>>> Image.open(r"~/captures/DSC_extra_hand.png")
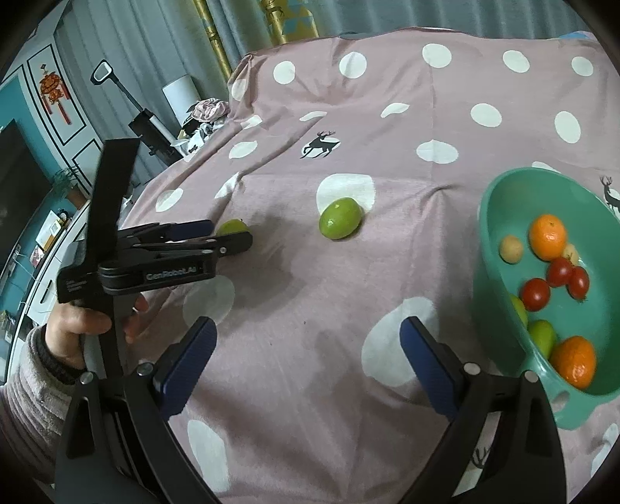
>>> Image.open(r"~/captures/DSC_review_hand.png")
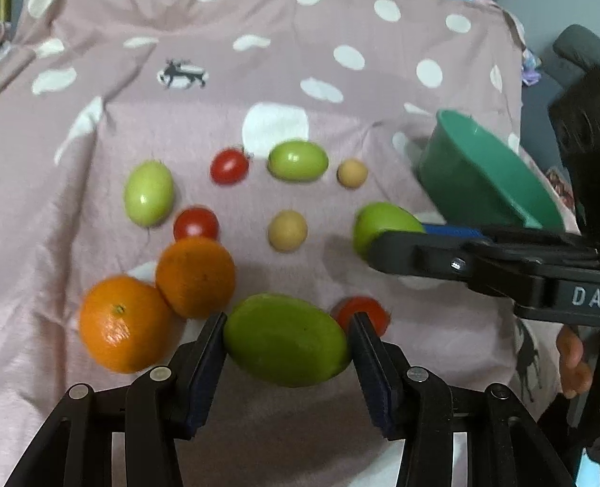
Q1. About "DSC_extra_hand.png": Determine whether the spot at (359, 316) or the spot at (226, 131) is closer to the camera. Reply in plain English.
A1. The spot at (359, 316).

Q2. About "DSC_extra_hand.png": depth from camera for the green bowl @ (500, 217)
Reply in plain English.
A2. Maybe 0.166 meters.

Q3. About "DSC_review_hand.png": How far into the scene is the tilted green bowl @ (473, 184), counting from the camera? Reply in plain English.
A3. It's about 0.218 meters away.

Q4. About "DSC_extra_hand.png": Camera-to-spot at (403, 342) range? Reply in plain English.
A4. The camera is 0.106 meters from the spot at (403, 342).

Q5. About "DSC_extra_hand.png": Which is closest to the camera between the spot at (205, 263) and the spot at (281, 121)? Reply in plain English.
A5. Going with the spot at (205, 263).

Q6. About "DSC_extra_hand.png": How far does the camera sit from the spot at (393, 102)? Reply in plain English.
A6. The depth is 0.421 meters.

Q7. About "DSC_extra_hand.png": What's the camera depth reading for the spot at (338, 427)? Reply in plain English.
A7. Its depth is about 0.120 meters.

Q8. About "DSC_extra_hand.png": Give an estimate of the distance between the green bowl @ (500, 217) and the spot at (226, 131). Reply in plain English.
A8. Around 0.619 meters.

